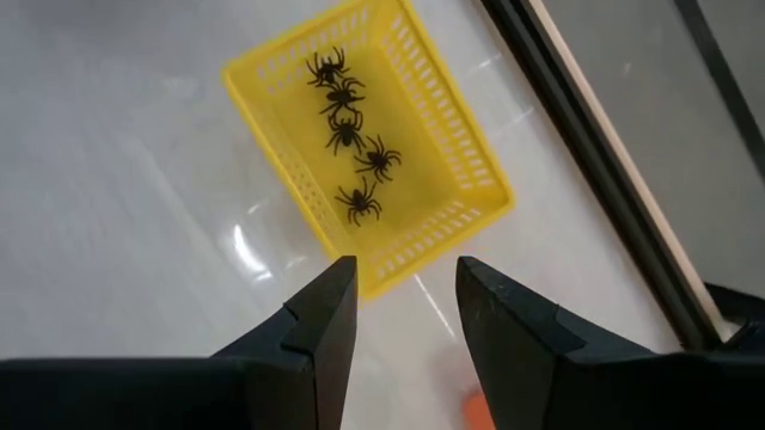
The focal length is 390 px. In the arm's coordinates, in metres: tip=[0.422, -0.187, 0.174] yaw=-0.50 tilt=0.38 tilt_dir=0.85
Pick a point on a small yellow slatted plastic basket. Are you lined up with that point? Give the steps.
Small yellow slatted plastic basket: at (469, 157)
Spot straight below the gripper: (375, 241)
Gap right in the image ~ 0.058 m
Gap up in the image ~ 0.056 m
Image right, in the arm's axes = (cos(yaw), sin(yaw)) = (cos(-0.50), sin(-0.50)) = (0.878, -0.479)
Image up, in the arm's axes = (-sin(yaw), cos(yaw)) = (0.479, 0.878)
Move = gap right * image right + gap up * image up = 0.058 * (0.878, -0.479) + 0.056 * (0.479, 0.878) = (0.078, 0.021) m
New position = tip + move = (0.422, -0.187) + (0.078, 0.021) = (0.500, -0.166) m
Distance to move = sqrt(0.078**2 + 0.021**2) = 0.081 m
Lined up (within 0.02 m)? 0.081 >= 0.02, so no
